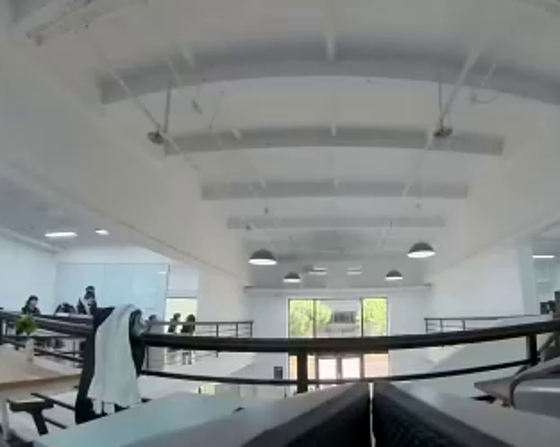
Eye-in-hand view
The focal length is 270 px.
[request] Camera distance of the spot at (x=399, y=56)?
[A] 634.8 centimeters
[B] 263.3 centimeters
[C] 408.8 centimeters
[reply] [B]
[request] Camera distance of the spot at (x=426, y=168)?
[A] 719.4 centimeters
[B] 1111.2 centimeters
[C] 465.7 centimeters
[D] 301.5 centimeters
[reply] [C]
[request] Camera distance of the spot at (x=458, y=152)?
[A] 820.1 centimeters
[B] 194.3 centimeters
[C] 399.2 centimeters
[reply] [C]
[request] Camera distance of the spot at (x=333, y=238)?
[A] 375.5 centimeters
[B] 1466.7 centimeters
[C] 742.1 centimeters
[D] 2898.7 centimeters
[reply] [C]
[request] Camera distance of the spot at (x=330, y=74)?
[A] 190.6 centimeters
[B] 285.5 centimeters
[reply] [B]
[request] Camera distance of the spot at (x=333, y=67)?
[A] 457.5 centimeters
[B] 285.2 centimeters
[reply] [B]
